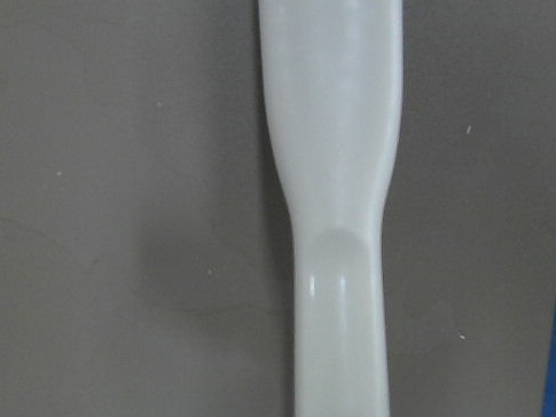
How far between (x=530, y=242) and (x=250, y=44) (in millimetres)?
134

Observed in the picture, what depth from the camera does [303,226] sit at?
147mm

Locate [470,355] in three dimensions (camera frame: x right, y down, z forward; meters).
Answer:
(0.078, 0.060, 0.211)

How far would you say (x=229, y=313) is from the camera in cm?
21.4

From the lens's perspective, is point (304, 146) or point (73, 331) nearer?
point (304, 146)

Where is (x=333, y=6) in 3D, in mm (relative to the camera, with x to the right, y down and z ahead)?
(15, -55, 146)

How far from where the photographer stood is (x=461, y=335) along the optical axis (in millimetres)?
210

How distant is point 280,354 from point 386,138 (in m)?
0.11

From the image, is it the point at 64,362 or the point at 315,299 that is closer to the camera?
the point at 315,299

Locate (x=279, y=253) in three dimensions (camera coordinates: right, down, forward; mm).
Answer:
(0, 18, 212)

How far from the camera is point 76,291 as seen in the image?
0.22 m

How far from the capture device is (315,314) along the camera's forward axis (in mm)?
136

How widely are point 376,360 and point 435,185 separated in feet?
0.31

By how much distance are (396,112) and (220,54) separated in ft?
0.28

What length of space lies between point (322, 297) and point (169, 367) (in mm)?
105

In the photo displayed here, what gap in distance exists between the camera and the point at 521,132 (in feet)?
0.67

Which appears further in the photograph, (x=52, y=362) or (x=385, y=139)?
(x=52, y=362)

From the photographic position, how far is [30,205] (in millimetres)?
215

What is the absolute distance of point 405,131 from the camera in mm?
206

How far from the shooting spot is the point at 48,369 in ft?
0.72

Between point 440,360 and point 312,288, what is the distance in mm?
101
